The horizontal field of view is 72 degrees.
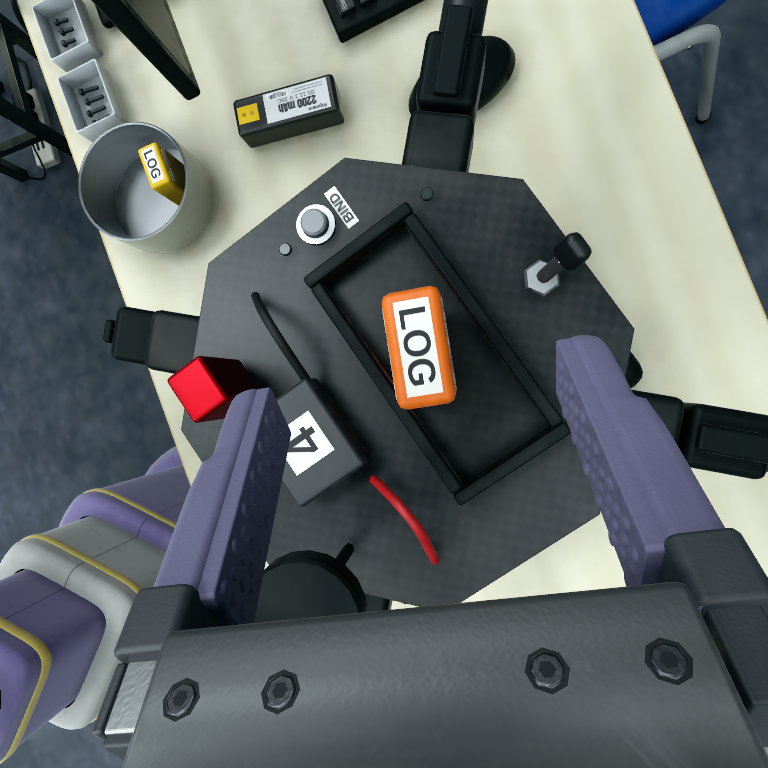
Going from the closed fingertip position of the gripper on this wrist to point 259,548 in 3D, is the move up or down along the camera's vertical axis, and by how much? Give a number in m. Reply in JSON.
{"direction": "down", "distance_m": 0.033}

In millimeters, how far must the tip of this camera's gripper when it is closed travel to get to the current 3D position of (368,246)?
115

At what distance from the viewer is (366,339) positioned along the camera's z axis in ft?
0.778

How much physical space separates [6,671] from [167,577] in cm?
62.5

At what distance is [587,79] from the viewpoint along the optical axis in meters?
0.481

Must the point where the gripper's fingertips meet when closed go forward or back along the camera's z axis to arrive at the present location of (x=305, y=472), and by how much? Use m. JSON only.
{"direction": "forward", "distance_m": 0.092}

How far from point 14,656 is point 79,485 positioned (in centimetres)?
93.3

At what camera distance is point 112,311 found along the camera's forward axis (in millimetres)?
1363

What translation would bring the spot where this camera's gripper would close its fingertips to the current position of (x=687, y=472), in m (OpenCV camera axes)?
(0.042, 0.013, -0.044)

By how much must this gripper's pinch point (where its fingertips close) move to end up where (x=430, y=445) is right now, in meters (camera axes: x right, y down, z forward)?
(0.012, 0.025, 0.091)

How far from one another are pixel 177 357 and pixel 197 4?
18.69 inches

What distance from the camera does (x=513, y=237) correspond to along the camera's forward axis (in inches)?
8.97

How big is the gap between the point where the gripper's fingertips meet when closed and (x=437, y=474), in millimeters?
111

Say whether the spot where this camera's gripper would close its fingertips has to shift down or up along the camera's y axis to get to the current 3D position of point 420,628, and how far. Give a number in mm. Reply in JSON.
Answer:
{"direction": "down", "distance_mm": 29}

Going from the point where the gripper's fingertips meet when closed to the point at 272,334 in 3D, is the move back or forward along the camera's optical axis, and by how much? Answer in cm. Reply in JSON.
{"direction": "forward", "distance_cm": 8.6}

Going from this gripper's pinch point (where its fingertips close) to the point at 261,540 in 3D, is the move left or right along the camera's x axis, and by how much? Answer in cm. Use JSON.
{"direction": "left", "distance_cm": 3.3}

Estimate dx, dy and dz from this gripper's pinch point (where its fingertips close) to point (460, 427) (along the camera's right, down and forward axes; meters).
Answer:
(0.026, 0.018, 0.101)

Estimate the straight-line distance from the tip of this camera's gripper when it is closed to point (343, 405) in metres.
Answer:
0.112

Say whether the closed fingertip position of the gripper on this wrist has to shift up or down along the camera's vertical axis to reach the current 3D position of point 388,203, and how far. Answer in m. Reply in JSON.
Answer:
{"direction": "up", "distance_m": 0.082}

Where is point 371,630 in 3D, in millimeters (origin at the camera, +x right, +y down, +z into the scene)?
(-2, 31, 66)
